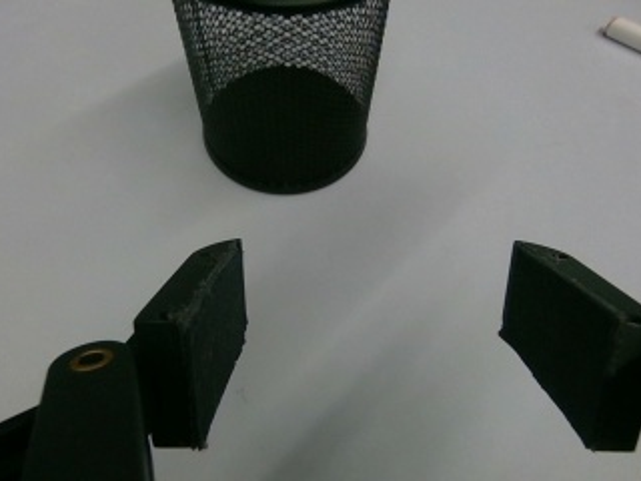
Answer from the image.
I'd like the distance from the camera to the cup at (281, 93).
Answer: About 6.5 inches
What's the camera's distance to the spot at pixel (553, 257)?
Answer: About 3.4 inches
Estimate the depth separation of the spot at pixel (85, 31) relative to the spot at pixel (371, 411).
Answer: About 3.9 inches
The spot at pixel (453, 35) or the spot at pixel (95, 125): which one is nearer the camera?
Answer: The spot at pixel (95, 125)
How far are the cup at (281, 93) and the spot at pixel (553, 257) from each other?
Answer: About 4.6 inches
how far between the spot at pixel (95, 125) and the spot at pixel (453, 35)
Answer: About 8.7 inches
